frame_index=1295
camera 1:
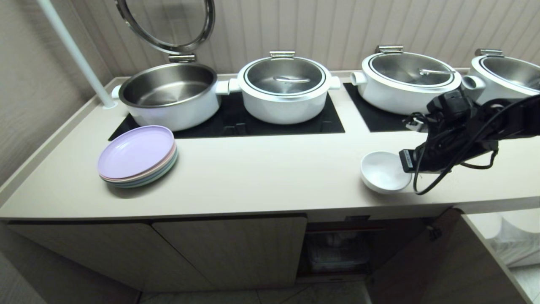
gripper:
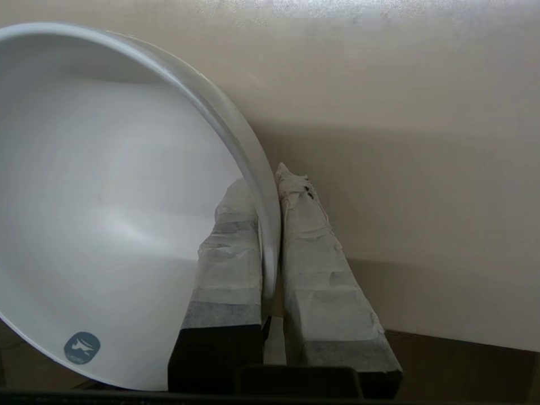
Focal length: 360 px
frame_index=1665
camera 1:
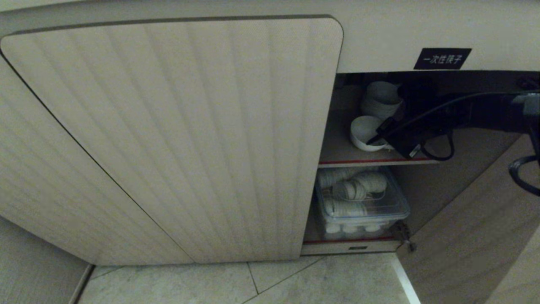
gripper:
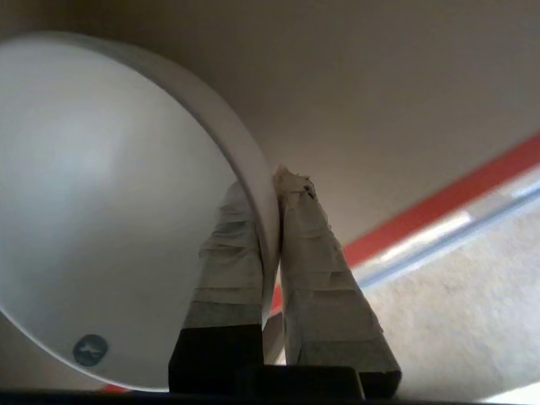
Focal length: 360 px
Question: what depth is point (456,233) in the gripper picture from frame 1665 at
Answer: 12.0 inches from the camera.

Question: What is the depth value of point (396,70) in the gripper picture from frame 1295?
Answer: Looks like 5.3 inches.

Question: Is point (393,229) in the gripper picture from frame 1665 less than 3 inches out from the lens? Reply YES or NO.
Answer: NO

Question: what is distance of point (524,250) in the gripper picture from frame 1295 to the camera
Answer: I'd estimate 6.1 inches.

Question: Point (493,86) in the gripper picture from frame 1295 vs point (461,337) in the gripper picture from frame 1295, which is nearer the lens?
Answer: point (493,86) in the gripper picture from frame 1295

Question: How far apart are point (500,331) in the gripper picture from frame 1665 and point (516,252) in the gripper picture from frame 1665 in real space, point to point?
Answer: About 5.3 inches, straight-line.

